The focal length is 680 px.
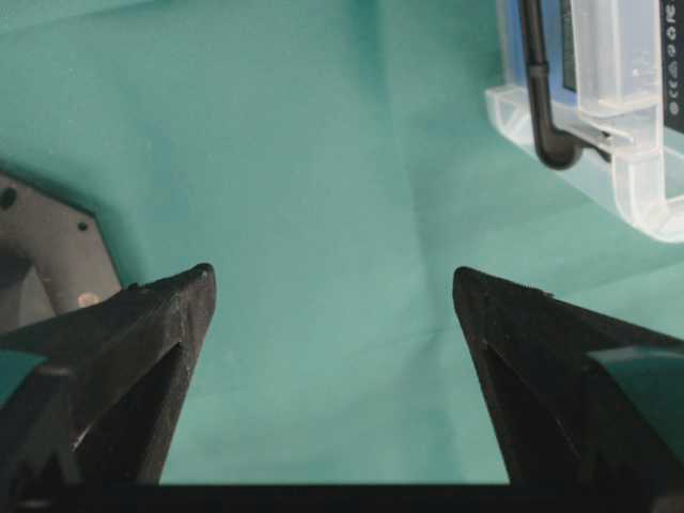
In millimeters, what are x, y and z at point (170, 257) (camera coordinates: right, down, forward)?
(-97, 3, 411)

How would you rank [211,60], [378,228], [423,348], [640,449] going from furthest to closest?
[423,348] > [378,228] > [211,60] > [640,449]

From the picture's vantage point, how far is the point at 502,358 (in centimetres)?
13.7

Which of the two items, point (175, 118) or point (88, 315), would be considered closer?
point (88, 315)

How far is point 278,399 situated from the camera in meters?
0.467

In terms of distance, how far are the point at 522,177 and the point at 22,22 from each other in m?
0.300

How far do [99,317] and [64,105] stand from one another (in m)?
0.282

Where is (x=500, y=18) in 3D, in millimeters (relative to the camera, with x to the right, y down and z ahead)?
(97, -134, 390)

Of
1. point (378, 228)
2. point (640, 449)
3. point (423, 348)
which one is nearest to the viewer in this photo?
point (640, 449)

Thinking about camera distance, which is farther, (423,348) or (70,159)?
(423,348)

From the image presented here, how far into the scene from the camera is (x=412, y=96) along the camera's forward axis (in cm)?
39.8

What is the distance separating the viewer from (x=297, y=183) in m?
0.406

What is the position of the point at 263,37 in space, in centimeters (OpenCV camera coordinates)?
(-3.7, -11.6, 36.9)

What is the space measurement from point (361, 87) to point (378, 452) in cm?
26.7

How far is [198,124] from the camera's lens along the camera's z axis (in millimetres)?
382

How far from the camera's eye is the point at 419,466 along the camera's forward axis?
1.685ft

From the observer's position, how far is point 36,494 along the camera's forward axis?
0.283ft

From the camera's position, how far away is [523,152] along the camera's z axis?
425 millimetres

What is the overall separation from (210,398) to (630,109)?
0.322 m

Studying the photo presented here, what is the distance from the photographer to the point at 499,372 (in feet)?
0.461

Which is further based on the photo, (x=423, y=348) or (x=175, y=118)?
(x=423, y=348)

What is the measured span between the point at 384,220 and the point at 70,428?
1.126 ft

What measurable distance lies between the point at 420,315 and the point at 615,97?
0.788ft
